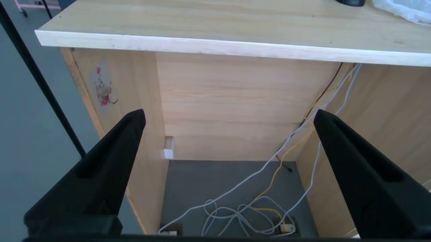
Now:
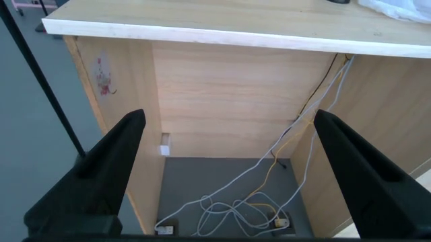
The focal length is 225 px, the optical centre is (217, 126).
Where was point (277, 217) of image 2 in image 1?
[283, 222]
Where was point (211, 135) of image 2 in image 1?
[215, 138]
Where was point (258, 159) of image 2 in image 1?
[264, 162]
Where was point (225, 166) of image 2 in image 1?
[230, 169]
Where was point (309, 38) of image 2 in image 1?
[324, 48]
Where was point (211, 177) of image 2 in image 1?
[215, 180]
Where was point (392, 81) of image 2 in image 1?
[406, 85]
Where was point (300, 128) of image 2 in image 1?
[307, 132]
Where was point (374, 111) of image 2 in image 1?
[385, 116]
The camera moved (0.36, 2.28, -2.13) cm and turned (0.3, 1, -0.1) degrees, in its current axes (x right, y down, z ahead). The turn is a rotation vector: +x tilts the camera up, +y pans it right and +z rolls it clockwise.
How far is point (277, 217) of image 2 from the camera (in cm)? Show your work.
In image 1: (283, 222)
Lens distortion: small
Corrected for the turn = (283, 222) rotated by (-0.3, -1, 0.1) degrees = (279, 223)
Disparity in y = 223 - 217 = 6 px, too small to triangulate
Depth ≈ 114.8 cm
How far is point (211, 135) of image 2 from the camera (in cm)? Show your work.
In image 1: (215, 138)
Lens distortion: small
Corrected for the turn = (215, 138) rotated by (-0.3, -1, 0.1) degrees = (211, 139)
Disparity in y = 139 - 135 = 4 px, too small to triangulate
Depth ≈ 119.7 cm
